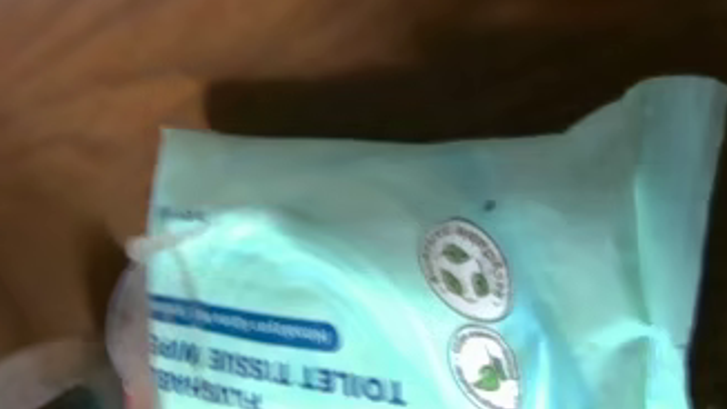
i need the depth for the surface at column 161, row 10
15.9 centimeters, roughly.
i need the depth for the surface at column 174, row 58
16.2 centimeters, roughly.
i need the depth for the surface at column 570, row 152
8.1 centimeters, roughly.
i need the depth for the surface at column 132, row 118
18.9 centimeters, roughly.
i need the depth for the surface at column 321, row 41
12.3 centimeters, roughly.
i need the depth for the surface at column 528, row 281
8.2 centimeters, roughly.
